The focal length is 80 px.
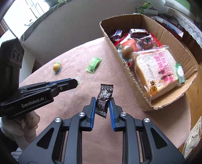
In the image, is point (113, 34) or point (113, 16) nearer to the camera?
point (113, 34)

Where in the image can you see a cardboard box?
(187, 59)

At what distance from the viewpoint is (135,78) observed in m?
0.151

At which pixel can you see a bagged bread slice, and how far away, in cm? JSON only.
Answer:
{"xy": [155, 70], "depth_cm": 11.2}

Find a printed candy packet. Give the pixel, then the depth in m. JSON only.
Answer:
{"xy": [104, 99], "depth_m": 0.112}

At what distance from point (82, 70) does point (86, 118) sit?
0.149m

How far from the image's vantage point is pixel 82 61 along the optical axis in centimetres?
21.7

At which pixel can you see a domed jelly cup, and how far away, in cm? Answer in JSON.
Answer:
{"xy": [56, 67], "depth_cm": 21.9}

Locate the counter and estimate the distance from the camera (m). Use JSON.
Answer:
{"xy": [113, 65], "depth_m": 0.189}

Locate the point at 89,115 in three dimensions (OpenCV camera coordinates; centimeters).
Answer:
(-1.3, 4.0, 7.8)

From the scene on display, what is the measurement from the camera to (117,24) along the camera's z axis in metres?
0.209

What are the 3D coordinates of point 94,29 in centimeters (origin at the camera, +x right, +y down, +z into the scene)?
(-6.5, -46.0, 59.9)

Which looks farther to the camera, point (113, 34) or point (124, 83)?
point (113, 34)

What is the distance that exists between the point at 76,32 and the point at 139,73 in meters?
0.675

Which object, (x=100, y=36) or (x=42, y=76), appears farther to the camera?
(x=100, y=36)

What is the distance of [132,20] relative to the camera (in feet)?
0.665

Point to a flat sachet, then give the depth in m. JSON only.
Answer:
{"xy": [93, 65], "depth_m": 0.198}

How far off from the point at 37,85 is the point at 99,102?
0.131 metres

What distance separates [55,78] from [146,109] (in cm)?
25.5

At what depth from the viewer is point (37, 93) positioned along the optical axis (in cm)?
6.3

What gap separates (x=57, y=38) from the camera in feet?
1.801

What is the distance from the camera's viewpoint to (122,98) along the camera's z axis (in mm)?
154

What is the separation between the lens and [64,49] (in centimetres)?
69.1
